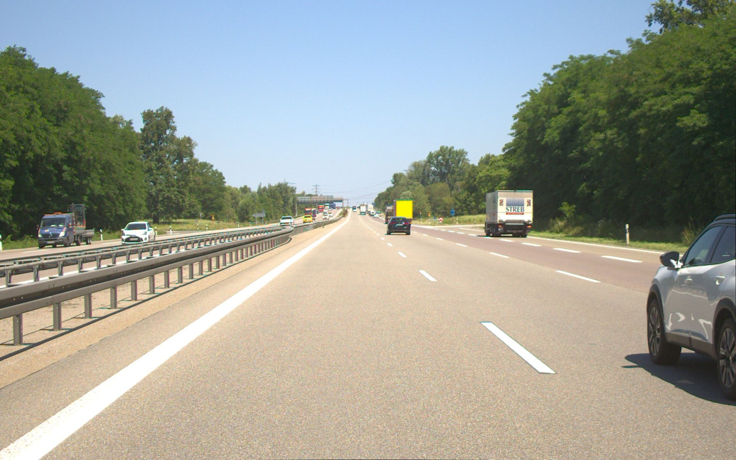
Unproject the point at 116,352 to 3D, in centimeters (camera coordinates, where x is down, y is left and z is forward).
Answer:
(139, 275, 1451)

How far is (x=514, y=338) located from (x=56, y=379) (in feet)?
20.7

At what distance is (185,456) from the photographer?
8395 millimetres

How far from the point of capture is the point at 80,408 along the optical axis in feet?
33.7

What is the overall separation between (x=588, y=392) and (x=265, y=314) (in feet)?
29.3

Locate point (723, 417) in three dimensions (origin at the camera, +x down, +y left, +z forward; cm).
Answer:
(147, -274, 1008)

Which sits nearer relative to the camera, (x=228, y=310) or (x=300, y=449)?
(x=300, y=449)

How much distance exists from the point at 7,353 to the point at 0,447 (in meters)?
6.13

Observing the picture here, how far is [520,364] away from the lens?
1357 cm

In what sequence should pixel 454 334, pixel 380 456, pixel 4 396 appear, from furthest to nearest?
pixel 454 334 > pixel 4 396 > pixel 380 456

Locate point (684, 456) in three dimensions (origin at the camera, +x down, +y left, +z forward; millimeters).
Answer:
(1470, -2037, 8394)

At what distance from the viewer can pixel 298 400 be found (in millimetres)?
10829

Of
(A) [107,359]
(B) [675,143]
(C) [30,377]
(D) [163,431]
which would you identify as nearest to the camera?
(D) [163,431]

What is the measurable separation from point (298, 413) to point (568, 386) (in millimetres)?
2913

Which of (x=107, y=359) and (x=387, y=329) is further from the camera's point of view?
(x=387, y=329)

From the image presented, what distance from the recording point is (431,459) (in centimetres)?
824

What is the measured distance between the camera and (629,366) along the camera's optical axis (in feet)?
44.2

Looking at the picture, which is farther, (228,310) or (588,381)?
(228,310)

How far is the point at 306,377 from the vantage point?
12341 mm

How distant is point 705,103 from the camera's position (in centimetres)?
7195

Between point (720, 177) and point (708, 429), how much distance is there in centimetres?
6867

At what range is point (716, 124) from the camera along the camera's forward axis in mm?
68304

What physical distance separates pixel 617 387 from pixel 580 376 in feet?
2.71
